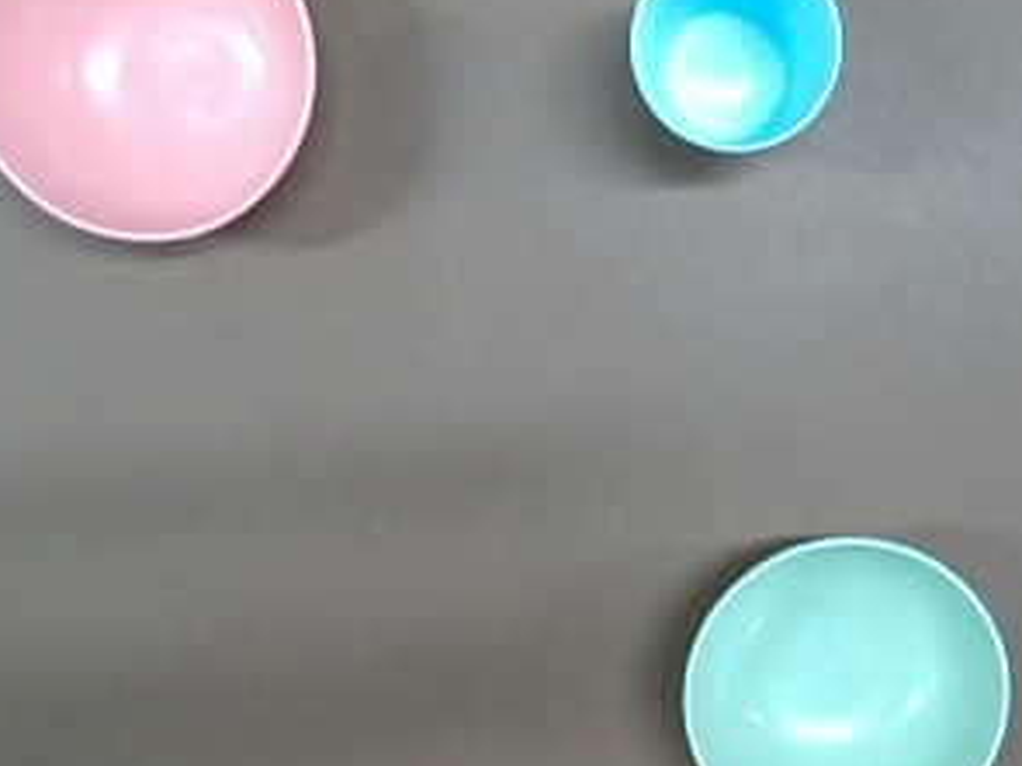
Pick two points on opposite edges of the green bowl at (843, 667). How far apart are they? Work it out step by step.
True size ≈ 14.0 cm
Edge pixels: (684, 694), (1009, 694)
Apparent size = 1009 − 684 = 325 px
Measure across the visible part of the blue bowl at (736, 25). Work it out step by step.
True size ≈ 8.0 cm
Edge pixels: (632, 43), (840, 43)
Apparent size = 840 − 632 = 208 px
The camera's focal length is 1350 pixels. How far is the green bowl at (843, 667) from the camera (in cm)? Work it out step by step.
Depth = focal length × true size ÷ apparent size = 1350 × 14.0 ÷ 325 = 58.2 cm
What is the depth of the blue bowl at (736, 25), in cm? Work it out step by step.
Depth = focal length × true size ÷ apparent size = 1350 × 8.0 ÷ 208 = 51.9 cm
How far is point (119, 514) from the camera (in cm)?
58.2
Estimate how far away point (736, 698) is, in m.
0.590
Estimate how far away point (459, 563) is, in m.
0.591
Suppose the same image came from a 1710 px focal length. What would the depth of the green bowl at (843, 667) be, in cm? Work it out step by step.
Depth = focal length × true size ÷ apparent size = 1710 × 14.0 ÷ 325 = 73.7 cm
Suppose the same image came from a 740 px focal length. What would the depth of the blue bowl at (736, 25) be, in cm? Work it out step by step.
Depth = focal length × true size ÷ apparent size = 740 × 8.0 ÷ 208 = 28.5 cm
